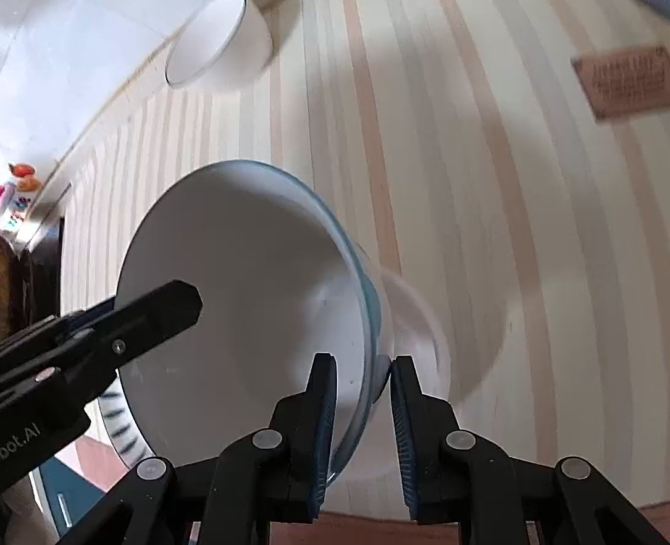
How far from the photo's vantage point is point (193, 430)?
0.461 feet

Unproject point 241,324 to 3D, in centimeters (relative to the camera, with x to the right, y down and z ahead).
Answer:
(-4.2, 2.3, 16.7)

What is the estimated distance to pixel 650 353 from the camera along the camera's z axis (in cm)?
14.6

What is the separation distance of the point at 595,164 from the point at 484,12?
14.0cm

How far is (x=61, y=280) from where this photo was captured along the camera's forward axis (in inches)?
22.74

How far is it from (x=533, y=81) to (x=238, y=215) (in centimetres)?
19.4

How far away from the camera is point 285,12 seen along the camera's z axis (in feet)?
1.06

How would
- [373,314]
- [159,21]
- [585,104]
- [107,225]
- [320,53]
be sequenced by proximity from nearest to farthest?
[373,314] → [585,104] → [320,53] → [159,21] → [107,225]

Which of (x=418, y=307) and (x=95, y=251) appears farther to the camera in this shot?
(x=95, y=251)

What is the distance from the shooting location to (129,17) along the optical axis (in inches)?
12.38

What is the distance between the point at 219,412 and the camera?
6.05 inches

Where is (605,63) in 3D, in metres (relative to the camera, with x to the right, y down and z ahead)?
(0.166, -0.131, 0.166)

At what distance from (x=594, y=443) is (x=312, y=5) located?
415 mm

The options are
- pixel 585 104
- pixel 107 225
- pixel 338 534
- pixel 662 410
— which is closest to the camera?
pixel 662 410

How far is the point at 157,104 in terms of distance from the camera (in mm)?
435

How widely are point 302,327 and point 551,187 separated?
6.06 inches

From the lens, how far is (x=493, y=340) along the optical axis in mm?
197

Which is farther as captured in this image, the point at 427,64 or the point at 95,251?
the point at 95,251

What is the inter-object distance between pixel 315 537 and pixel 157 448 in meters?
0.19

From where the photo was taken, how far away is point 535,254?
188mm

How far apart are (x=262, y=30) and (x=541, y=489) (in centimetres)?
37.3

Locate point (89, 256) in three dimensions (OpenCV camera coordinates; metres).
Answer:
(-0.380, -0.023, 0.500)
